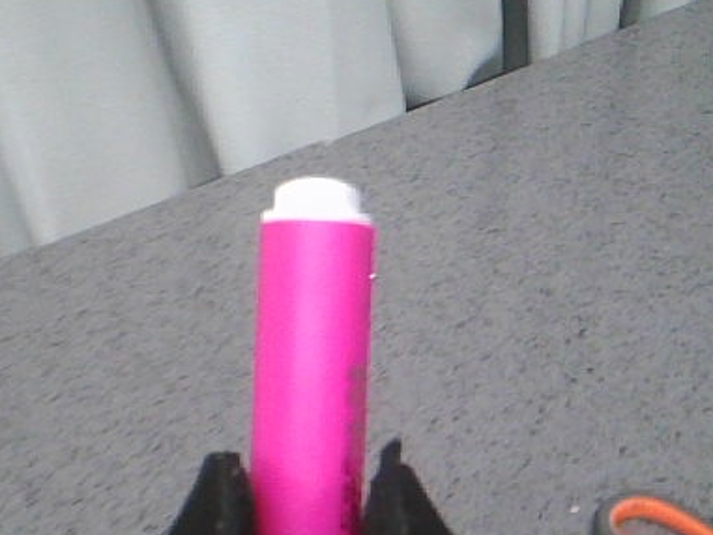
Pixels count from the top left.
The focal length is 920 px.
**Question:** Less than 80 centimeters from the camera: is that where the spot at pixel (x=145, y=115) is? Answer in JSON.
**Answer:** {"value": true}

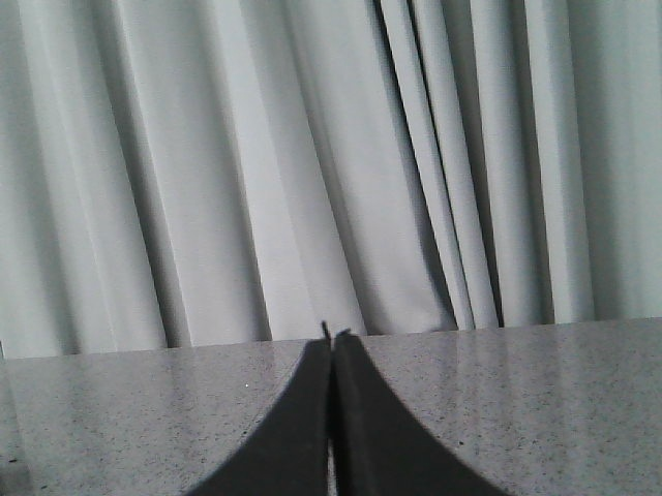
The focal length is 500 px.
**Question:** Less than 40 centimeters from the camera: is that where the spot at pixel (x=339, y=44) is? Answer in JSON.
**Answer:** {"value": false}

